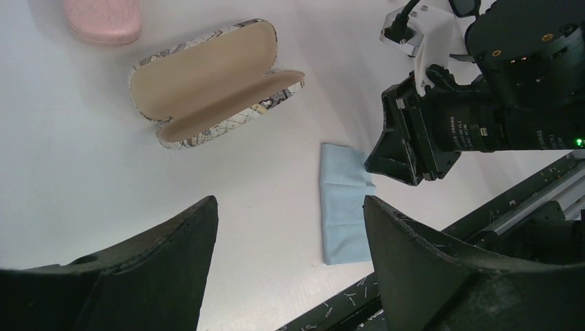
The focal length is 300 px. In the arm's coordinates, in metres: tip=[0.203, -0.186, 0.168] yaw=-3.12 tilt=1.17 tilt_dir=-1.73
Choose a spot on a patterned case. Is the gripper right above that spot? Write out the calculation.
Patterned case: pixel (265, 105)
Where the gripper would land: (229, 223)
Gap right in the picture ≈ 0.017 m
Gap up in the picture ≈ 0.106 m
Picture right, in the arm's axes = (cos(yaw), sin(yaw)) = (cos(-3.12), sin(-3.12)) = (-1.000, -0.022)
Picture up, in the arm's axes = (-sin(yaw), cos(yaw)) = (0.022, -1.000)
Move = gap right × picture right + gap up × picture up = 0.017 × (-1.000, -0.022) + 0.106 × (0.022, -1.000) = (-0.015, -0.106) m
New position = tip + move = (0.203, -0.186) + (-0.015, -0.106) = (0.188, -0.292) m
Distance to move = √((-0.015)² + (-0.106)²) = 0.107 m
Lined up (within 0.02 m)? 0.107 ≥ 0.02, so no
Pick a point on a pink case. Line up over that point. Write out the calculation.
Pink case: pixel (104, 20)
Where the gripper would land: (229, 223)
Gap right in the picture ≈ -0.125 m
Gap up in the picture ≈ 0.172 m
Picture right, in the arm's axes = (cos(yaw), sin(yaw)) = (cos(-3.12), sin(-3.12)) = (-1.000, -0.022)
Picture up, in the arm's axes = (-sin(yaw), cos(yaw)) = (0.022, -1.000)
Move = gap right × picture right + gap up × picture up = -0.125 × (-1.000, -0.022) + 0.172 × (0.022, -1.000) = (0.129, -0.169) m
New position = tip + move = (0.203, -0.186) + (0.129, -0.169) = (0.332, -0.355) m
Distance to move = √(0.129² + (-0.169)²) = 0.213 m
Lined up to begin with (within 0.02 m)? 0.213 ≥ 0.02, so no
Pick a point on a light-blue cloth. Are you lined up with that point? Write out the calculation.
Light-blue cloth: pixel (346, 179)
Where the gripper would land: (229, 223)
Gap right in the picture ≈ 0.135 m
Gap up in the picture ≈ 0.055 m
Picture right, in the arm's axes = (cos(yaw), sin(yaw)) = (cos(-3.12), sin(-3.12)) = (-1.000, -0.022)
Picture up, in the arm's axes = (-sin(yaw), cos(yaw)) = (0.022, -1.000)
Move = gap right × picture right + gap up × picture up = 0.135 × (-1.000, -0.022) + 0.055 × (0.022, -1.000) = (-0.134, -0.058) m
New position = tip + move = (0.203, -0.186) + (-0.134, -0.058) = (0.069, -0.244) m
Distance to move = √((-0.134)² + (-0.058)²) = 0.146 m
Lined up (within 0.02 m)? 0.146 ≥ 0.02, so no
